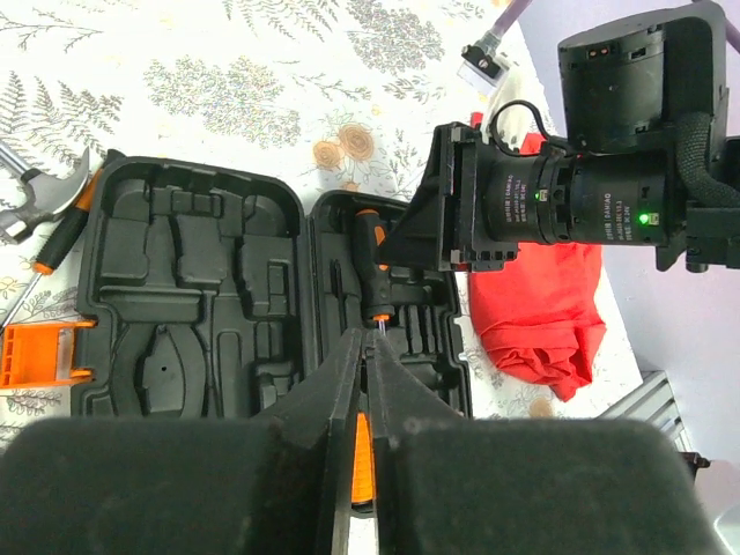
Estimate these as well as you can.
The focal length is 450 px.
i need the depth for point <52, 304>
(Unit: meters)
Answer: It's about 0.275 m away.
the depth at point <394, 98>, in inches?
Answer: Point <394, 98> sits about 19.3 in away.
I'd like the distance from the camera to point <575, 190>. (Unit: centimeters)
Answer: The camera is 25.7 cm from point <575, 190>.
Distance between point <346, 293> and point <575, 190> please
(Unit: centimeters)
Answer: About 18.9 cm, straight-line.
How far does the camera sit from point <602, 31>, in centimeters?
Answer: About 21.3 cm from the camera.
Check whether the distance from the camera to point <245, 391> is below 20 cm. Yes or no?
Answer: no
